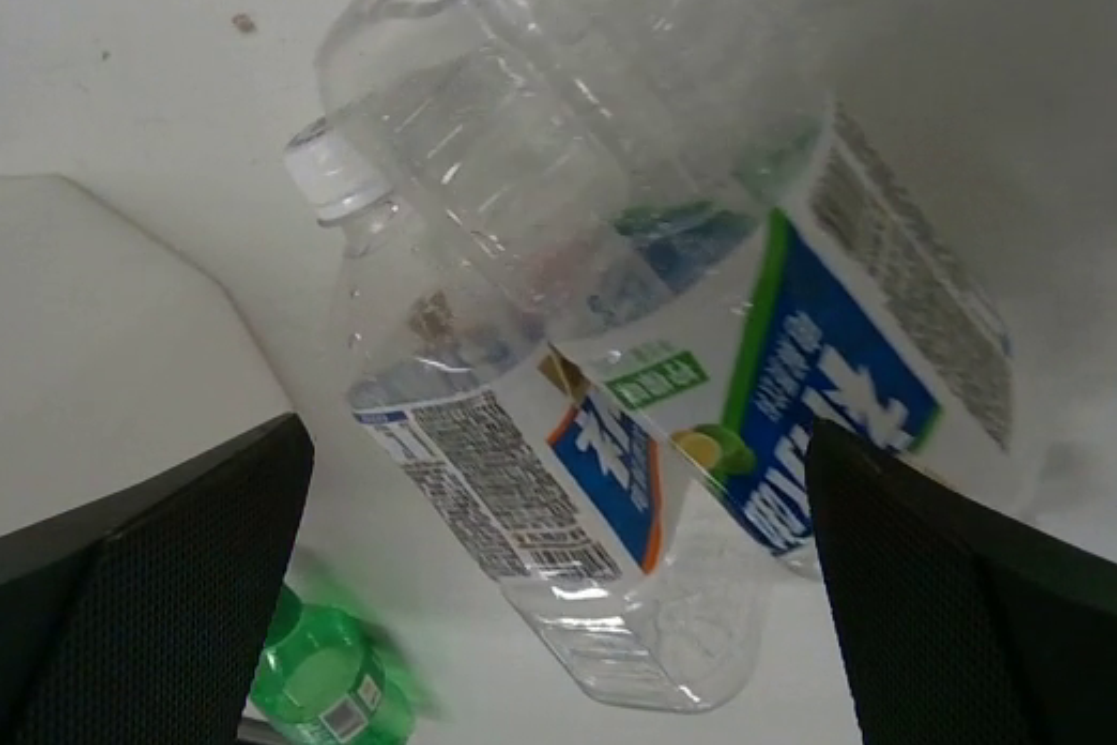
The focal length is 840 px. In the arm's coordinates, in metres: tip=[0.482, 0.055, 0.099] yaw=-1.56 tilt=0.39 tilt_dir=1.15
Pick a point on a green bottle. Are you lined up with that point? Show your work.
Green bottle: at (322, 690)
Going straight down, the gripper lands at: (590, 363)
Error right in the image ≈ -0.151 m
Error up in the image ≈ -0.300 m
Image right, in the arm's axes = (cos(yaw), sin(yaw)) = (cos(-1.56), sin(-1.56)) = (0.011, -1.000)
Image up, in the arm's axes = (-sin(yaw), cos(yaw)) = (1.000, 0.011)
Move = error right · image right + error up · image up = -0.151 · (0.011, -1.000) + (-0.300) · (1.000, 0.011) = (-0.302, 0.148) m
New position = tip + move = (0.482, 0.055) + (-0.302, 0.148) = (0.180, 0.203) m
Length of the move = √((-0.302)² + 0.148²) = 0.336 m
Lined up (within 0.02 m)? 0.336 ≥ 0.02, so no
